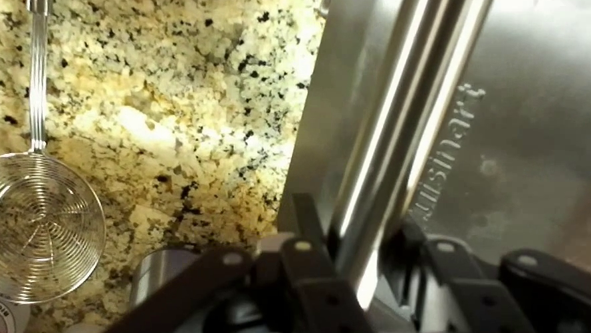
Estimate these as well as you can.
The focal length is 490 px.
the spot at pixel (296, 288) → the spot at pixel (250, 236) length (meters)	0.42
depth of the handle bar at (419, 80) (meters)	0.12
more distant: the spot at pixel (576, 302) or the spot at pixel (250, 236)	spot at pixel (250, 236)
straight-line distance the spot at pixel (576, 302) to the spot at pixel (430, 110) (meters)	0.05
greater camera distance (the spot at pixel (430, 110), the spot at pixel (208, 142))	spot at pixel (208, 142)
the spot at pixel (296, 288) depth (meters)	0.10
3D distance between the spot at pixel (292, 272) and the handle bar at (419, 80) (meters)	0.06
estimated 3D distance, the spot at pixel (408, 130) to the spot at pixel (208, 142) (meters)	0.35
